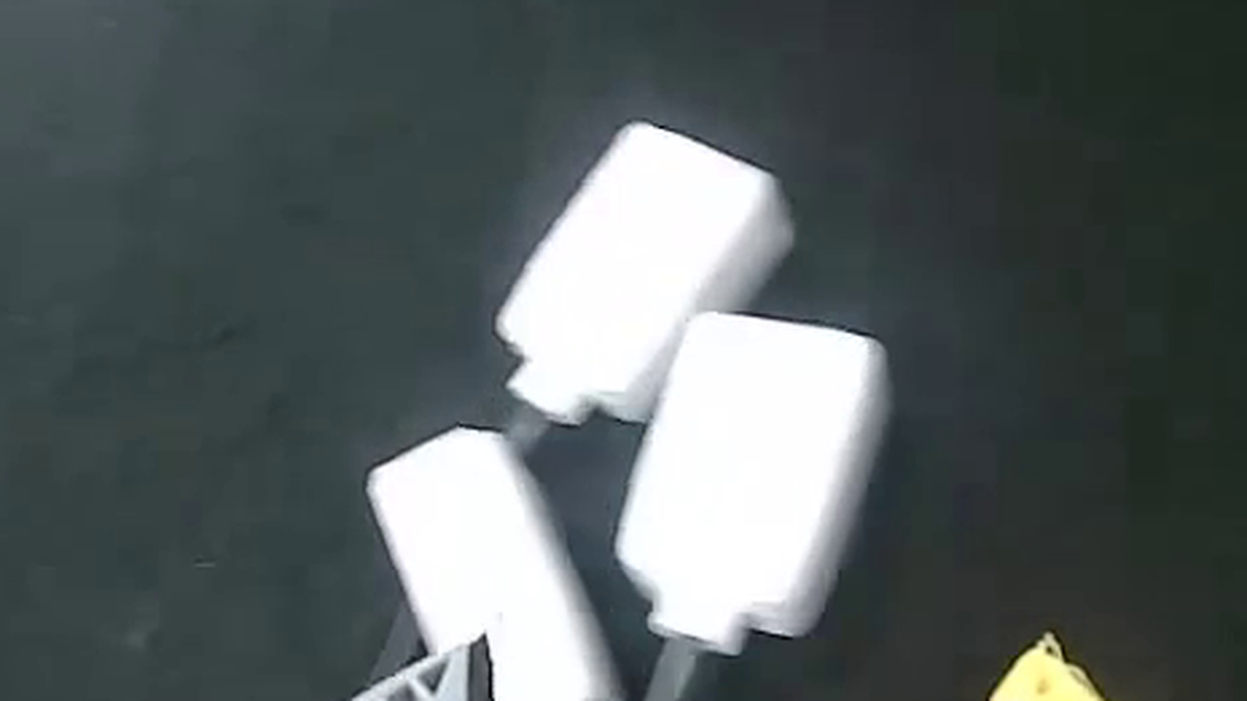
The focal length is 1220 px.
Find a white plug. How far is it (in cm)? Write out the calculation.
Position in the image: (670, 229)
Opposite edges: (541, 411), (729, 155)
Size in pixels = √((729 − 541)² + (411 − 155)²) = 318 px
Real size ≈ 5.9 cm
Distance from the camera = focal length × real size ÷ size in pixels = 1220 × 5.9 ÷ 318 = 22.6 cm
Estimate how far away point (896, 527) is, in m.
0.207
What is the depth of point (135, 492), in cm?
26.5
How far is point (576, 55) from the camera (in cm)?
27.9
